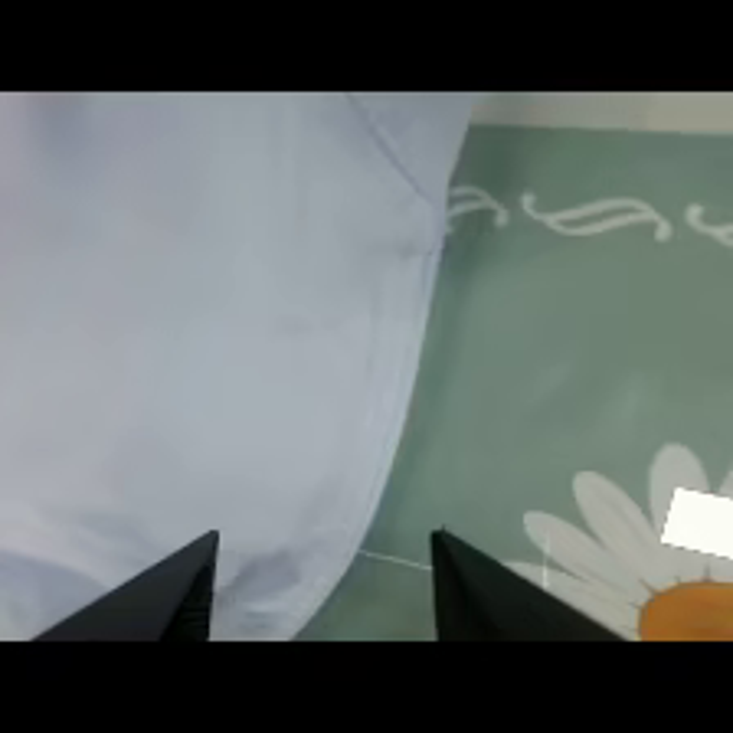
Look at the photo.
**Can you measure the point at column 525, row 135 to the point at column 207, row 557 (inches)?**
approx. 4.9 inches

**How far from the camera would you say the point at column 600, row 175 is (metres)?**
approx. 0.175 metres

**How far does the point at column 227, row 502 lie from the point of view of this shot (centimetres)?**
approx. 27.1 centimetres

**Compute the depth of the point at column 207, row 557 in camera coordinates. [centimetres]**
approx. 17.7 centimetres

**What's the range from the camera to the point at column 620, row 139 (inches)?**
approx. 6.7 inches

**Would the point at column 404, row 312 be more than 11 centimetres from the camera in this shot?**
yes

